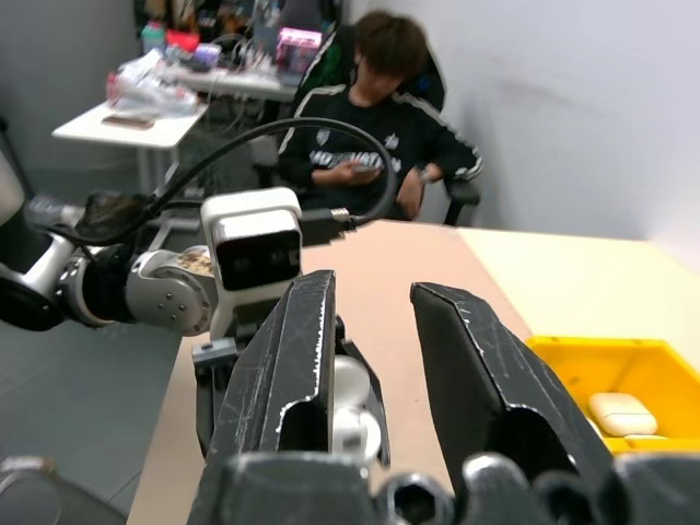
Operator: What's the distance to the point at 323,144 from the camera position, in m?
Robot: Approximately 1.167 meters
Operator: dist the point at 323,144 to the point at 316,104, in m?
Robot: Approximately 0.183 meters
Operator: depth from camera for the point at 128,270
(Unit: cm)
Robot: Approximately 29.8 centimeters
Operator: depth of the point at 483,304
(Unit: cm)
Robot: Approximately 7.9 centimeters
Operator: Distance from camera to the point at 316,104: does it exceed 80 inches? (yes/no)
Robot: No
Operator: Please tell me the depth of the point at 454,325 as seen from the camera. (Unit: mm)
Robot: Approximately 75 millimeters
